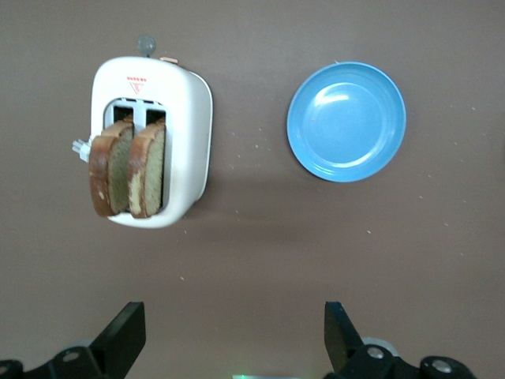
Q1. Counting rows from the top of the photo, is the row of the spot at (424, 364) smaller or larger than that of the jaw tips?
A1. Larger

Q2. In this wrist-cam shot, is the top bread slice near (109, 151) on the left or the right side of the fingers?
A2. Left

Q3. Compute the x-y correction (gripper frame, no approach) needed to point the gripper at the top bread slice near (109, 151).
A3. 5.8 inches left and 3.6 inches up

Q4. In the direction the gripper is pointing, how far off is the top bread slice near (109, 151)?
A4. About 6.7 inches

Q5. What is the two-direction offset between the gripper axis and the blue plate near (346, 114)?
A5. 6.6 inches right and 6.5 inches up

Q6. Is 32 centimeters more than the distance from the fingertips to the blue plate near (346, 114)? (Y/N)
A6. N

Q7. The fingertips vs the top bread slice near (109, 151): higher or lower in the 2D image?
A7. Lower

